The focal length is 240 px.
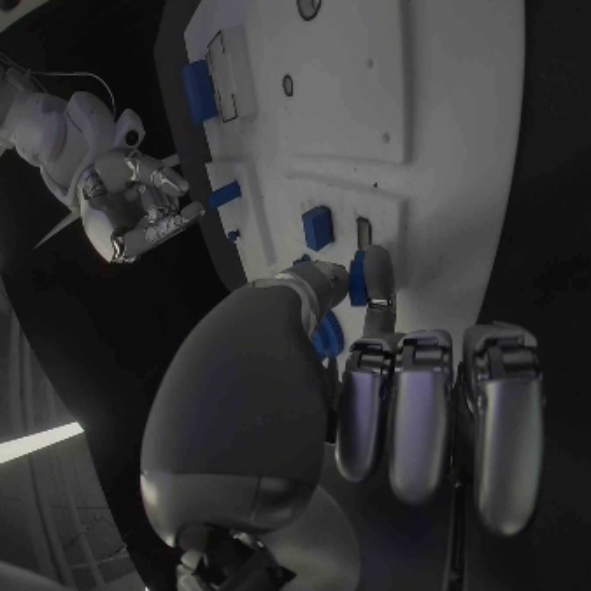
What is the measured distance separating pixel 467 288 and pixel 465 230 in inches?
1.05

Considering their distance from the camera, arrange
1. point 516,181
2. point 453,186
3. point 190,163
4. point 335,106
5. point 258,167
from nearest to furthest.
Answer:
point 516,181
point 453,186
point 335,106
point 258,167
point 190,163

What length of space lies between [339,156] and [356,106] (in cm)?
3.7

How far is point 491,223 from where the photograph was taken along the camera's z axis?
8.1 cm

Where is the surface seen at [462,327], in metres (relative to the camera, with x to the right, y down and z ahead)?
(0.097, 0.014, 0.116)

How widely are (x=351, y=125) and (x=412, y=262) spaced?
0.073 m

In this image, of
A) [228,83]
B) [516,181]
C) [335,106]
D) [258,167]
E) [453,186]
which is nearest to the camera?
[516,181]

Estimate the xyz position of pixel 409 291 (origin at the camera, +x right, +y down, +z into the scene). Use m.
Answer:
(0.074, -0.002, 0.142)

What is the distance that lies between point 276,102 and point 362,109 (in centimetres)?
8.0

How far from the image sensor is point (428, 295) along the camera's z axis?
0.129 meters

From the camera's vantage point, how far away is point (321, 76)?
116mm

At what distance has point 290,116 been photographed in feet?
0.502

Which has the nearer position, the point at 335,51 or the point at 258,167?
the point at 335,51

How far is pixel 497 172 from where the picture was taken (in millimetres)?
71

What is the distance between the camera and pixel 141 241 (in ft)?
0.796

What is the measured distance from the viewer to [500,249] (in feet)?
0.278

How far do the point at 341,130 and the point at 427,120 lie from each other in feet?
0.164

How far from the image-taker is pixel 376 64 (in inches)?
3.43

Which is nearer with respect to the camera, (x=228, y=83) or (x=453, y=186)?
(x=453, y=186)

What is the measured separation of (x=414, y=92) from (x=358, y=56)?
3.1 centimetres

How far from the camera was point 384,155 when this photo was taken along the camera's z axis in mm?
107

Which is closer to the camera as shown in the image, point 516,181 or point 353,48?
point 516,181

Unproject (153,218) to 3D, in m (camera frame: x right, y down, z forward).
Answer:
(-0.170, -0.074, 0.253)
